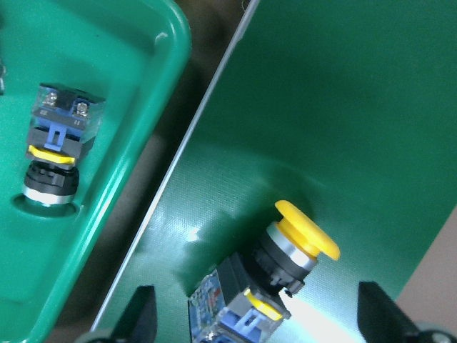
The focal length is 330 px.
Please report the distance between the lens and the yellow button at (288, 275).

roughly 6.2 in

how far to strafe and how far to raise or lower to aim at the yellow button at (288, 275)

0.6 in to the right / 0.4 in up

